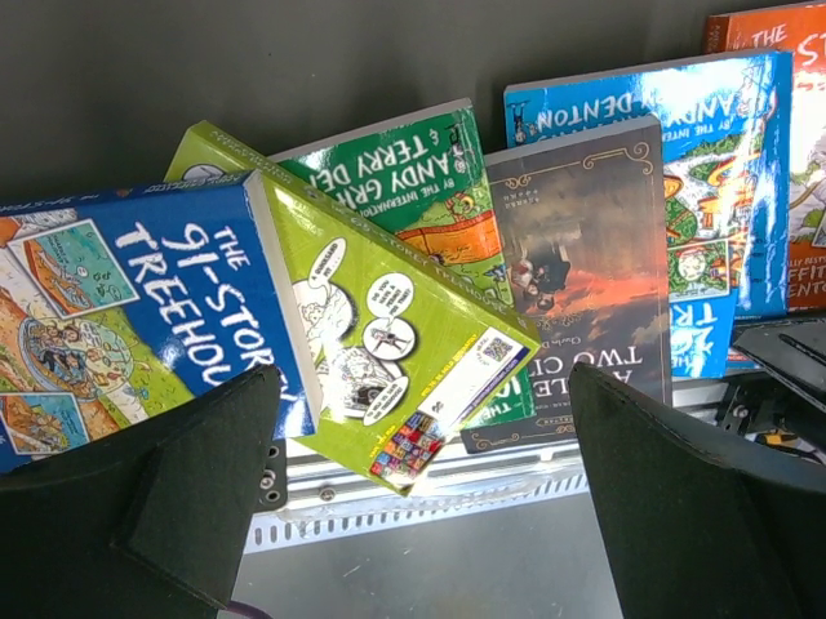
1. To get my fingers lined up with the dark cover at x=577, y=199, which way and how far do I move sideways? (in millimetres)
Right 82 mm
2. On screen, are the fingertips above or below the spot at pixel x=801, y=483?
Above
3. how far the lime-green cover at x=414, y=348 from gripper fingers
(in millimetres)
115 mm
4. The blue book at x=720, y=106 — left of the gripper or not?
No
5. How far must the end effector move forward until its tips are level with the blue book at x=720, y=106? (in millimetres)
171 mm
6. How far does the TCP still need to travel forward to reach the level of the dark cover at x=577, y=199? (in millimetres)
139 mm
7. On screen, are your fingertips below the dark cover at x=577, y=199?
Yes
